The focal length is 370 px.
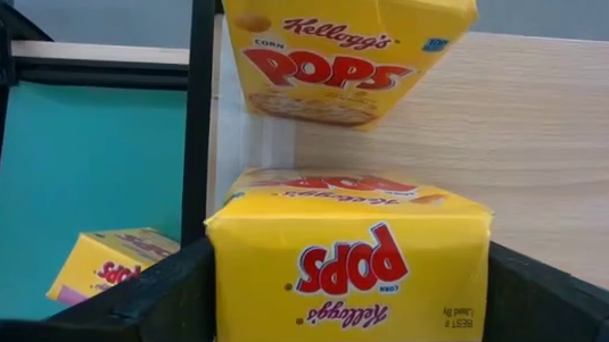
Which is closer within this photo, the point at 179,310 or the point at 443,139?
the point at 179,310

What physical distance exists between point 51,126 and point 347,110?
312 millimetres

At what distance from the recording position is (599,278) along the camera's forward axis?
210 millimetres

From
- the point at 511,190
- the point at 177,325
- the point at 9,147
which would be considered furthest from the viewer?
the point at 9,147

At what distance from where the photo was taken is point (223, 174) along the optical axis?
8.16 inches

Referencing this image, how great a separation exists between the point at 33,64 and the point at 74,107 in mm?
54

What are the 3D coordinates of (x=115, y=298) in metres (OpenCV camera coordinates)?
(-0.033, 0.023, 0.064)

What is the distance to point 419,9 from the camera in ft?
0.313

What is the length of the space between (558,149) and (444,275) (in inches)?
7.28

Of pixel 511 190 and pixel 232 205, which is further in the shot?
pixel 511 190

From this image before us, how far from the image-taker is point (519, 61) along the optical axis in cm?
22.4

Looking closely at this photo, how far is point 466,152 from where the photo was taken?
8.50 inches

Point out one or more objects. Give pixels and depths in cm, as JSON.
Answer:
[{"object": "yellow box", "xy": [352, 274], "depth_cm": 8.1}]

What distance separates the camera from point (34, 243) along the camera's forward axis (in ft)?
1.091

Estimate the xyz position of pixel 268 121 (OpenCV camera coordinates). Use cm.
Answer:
(-2.1, -2.9, 21.3)

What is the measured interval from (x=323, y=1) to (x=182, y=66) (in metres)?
0.292

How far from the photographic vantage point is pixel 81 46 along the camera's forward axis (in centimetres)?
36.3

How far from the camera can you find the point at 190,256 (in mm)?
85
